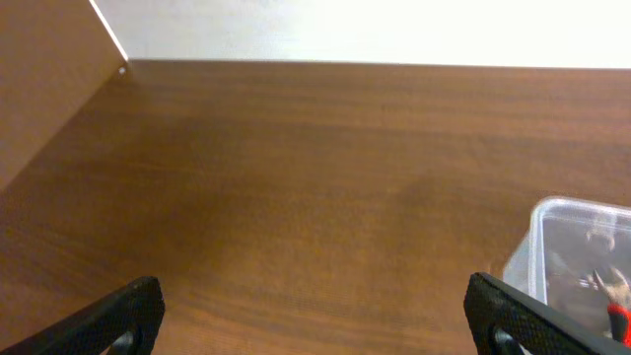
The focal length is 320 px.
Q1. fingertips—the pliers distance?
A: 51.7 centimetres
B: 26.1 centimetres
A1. B

